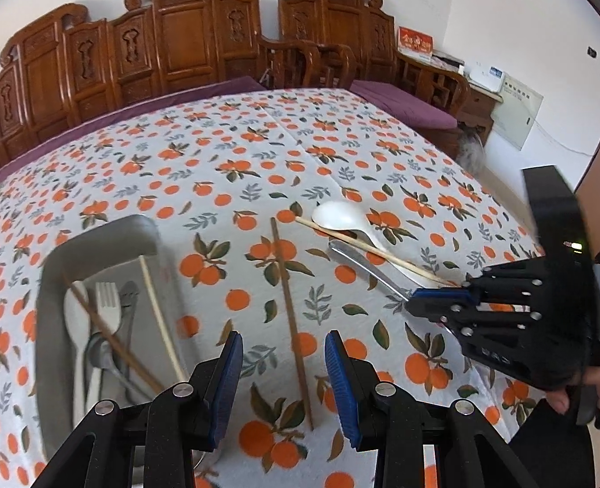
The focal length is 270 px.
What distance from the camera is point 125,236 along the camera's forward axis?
0.699 feet

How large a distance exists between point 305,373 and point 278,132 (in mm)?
392

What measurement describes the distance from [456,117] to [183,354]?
57.55 inches

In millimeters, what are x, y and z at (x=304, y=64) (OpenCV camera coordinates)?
(25, -608, 765)

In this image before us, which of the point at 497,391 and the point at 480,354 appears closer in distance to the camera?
the point at 480,354

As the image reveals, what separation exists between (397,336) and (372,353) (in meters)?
0.029

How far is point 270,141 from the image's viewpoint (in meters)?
0.419

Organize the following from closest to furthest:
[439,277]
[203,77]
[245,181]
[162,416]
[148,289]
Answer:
[162,416] → [148,289] → [439,277] → [245,181] → [203,77]

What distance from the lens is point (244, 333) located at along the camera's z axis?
0.202 meters

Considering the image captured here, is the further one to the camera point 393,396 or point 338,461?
point 338,461

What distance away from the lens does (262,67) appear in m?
1.073

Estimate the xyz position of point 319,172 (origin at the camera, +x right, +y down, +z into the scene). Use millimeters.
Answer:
(27, -99, 365)

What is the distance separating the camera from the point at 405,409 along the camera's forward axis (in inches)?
2.55

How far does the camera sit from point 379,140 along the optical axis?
467mm

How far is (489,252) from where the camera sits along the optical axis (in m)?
0.298

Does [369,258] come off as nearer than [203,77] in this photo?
Yes

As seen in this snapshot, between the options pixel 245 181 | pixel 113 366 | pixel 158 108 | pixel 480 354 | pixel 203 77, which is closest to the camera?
pixel 480 354

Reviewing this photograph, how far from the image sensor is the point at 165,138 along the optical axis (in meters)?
0.423

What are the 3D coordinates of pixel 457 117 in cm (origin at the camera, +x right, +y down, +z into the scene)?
(80.8, -66.5, 111.0)

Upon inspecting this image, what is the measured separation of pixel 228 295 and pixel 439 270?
219 mm

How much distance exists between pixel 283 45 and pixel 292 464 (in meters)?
1.078

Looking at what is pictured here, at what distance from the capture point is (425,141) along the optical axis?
0.504 metres

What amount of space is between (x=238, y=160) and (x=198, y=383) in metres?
0.343
